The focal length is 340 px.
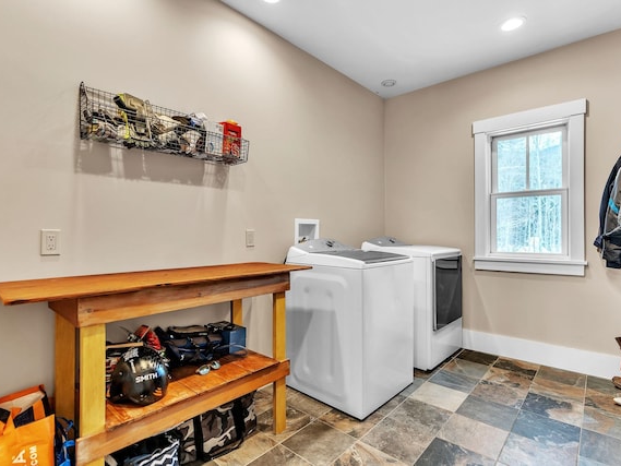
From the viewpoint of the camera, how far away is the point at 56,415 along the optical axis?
151cm

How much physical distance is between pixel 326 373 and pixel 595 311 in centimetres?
211

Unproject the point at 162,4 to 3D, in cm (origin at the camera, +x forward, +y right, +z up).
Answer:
(193, -82, 127)

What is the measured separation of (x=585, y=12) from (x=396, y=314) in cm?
237

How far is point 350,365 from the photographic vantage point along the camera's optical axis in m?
2.04

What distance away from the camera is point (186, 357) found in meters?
1.74

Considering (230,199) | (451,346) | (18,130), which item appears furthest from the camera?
(451,346)

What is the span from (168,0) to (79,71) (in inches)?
27.3

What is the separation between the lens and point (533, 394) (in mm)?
2271

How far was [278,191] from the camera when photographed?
2.56m

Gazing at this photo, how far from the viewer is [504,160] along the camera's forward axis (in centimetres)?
304

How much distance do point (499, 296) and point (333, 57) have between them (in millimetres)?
2503

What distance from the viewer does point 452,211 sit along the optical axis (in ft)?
10.6

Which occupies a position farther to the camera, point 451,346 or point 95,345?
point 451,346

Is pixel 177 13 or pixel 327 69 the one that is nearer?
pixel 177 13

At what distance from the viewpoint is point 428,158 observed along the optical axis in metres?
3.38

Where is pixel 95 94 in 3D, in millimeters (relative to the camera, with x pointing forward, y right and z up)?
(1677, -1033, 667)

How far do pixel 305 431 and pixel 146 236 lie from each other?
1.37 m

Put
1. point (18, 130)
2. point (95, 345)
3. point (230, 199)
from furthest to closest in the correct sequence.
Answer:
1. point (230, 199)
2. point (18, 130)
3. point (95, 345)

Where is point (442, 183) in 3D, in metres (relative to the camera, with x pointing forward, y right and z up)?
(3.29, 1.28, 0.47)

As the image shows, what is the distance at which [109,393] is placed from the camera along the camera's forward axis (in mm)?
1441

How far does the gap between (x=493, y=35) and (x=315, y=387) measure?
9.26 ft

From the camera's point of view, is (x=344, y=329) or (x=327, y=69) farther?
(x=327, y=69)
